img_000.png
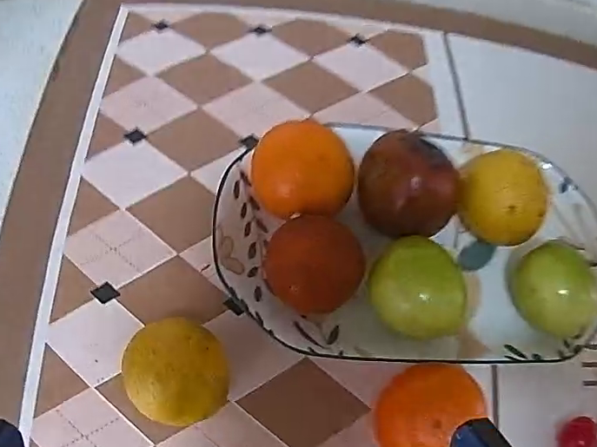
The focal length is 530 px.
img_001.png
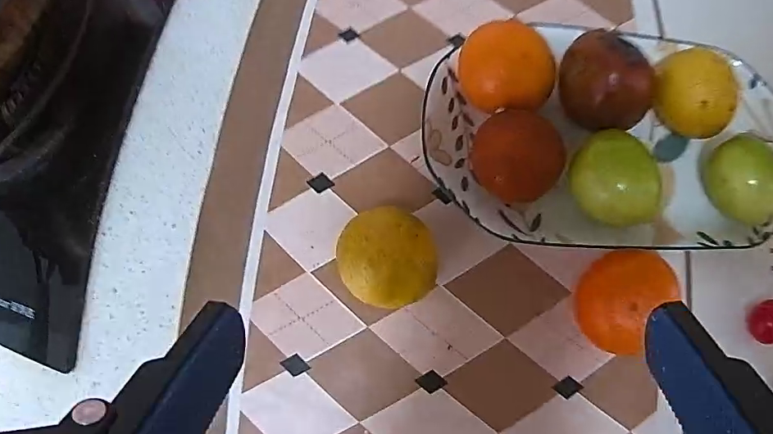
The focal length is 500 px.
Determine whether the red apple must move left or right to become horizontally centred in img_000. Left.
